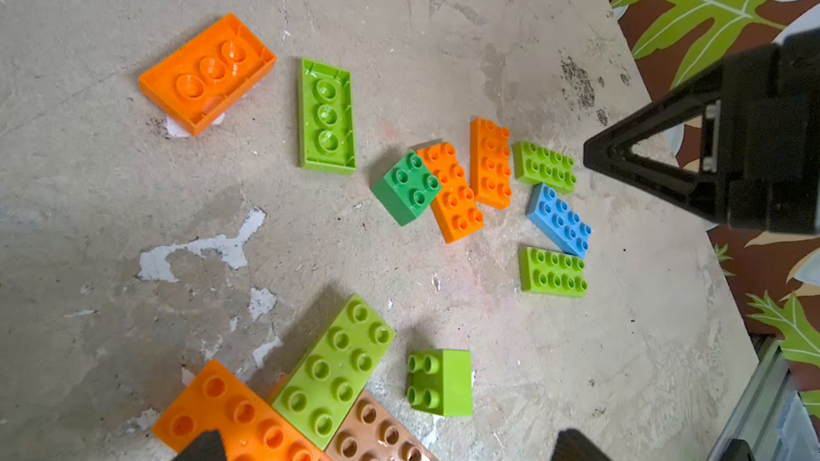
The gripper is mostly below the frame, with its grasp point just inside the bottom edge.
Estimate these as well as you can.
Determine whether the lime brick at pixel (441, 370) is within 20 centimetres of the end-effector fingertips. Yes.
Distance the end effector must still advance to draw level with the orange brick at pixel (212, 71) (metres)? 0.147 metres more.
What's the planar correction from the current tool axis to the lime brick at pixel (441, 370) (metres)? To center the lime brick at pixel (441, 370) on the tool axis, the gripper moves 0.025 metres to the right and 0.059 metres down.
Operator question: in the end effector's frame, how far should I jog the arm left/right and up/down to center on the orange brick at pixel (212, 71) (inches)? It's 3.7 inches to the left and 2.9 inches up.
